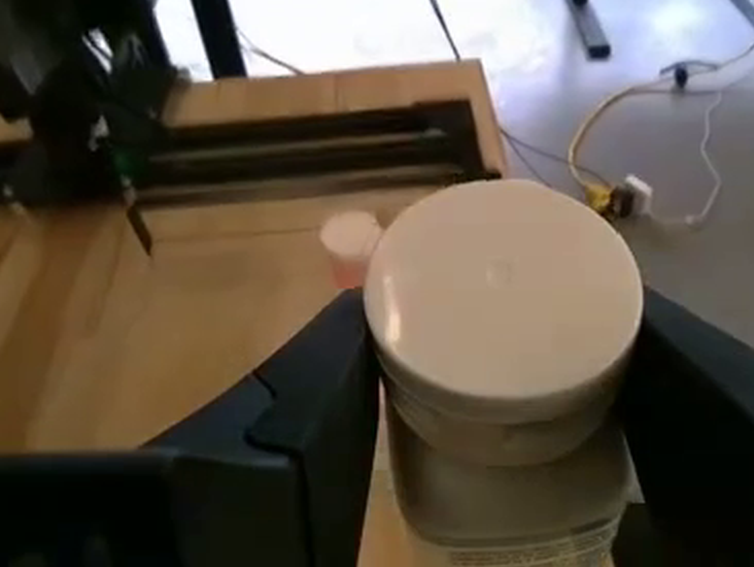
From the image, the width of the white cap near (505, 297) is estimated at 0.04 m.
